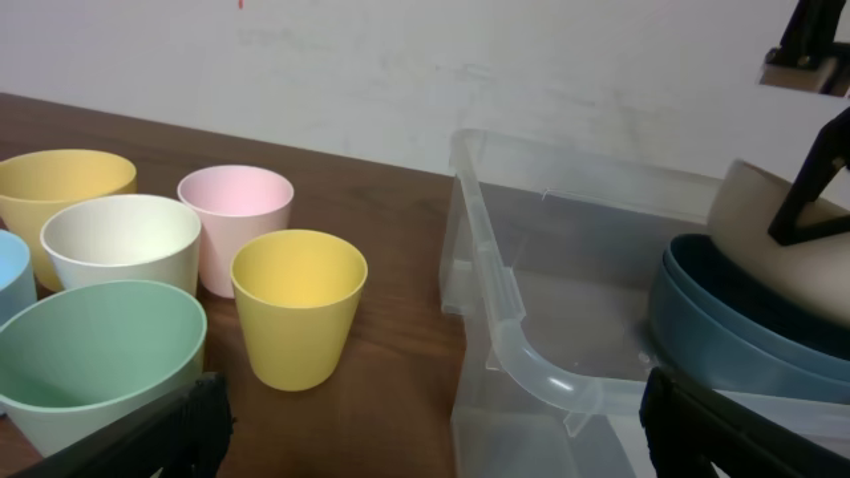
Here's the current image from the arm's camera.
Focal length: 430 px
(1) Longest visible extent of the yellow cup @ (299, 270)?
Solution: I'd guess 0.099 m.
